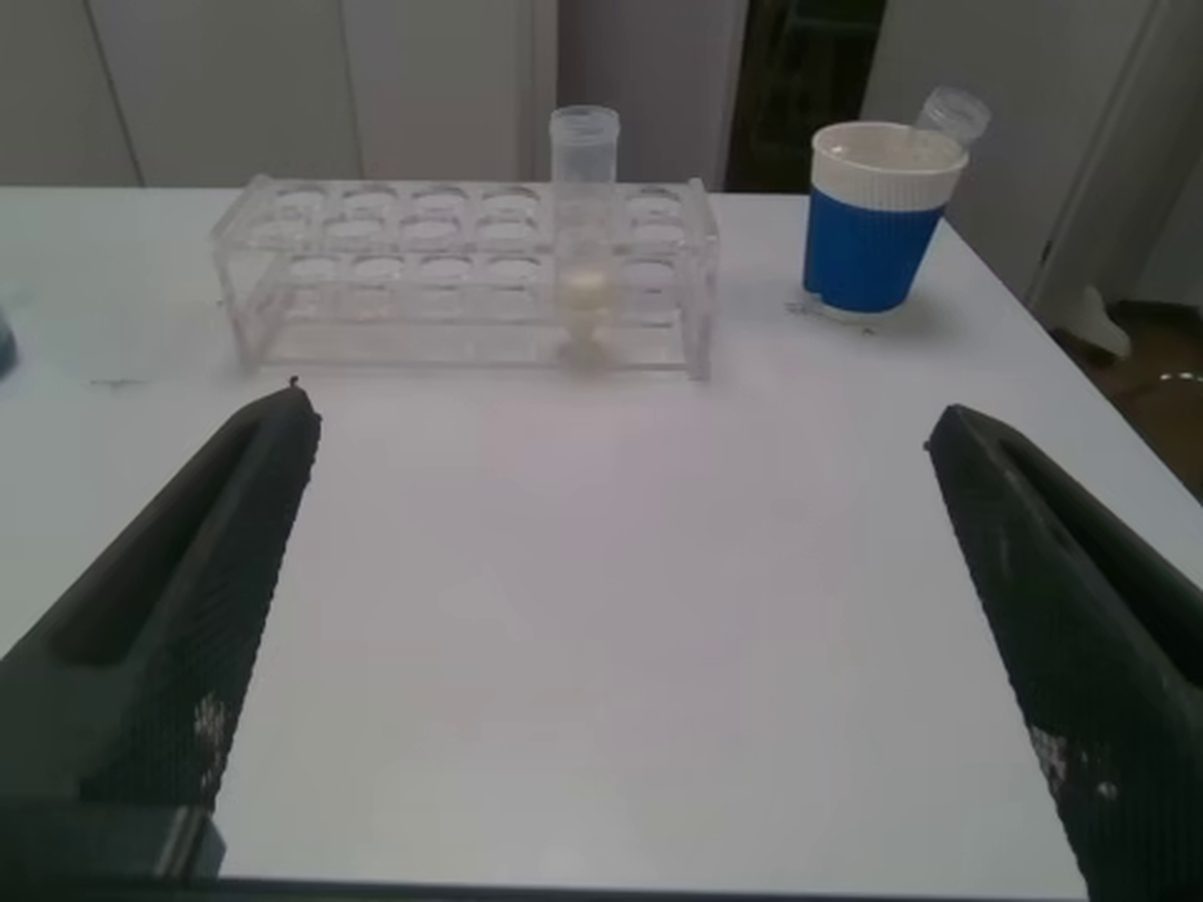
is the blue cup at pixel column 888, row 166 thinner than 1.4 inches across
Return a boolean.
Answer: False
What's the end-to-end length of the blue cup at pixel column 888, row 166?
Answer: ~4.1 inches.
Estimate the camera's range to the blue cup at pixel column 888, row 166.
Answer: ~17.1 inches.
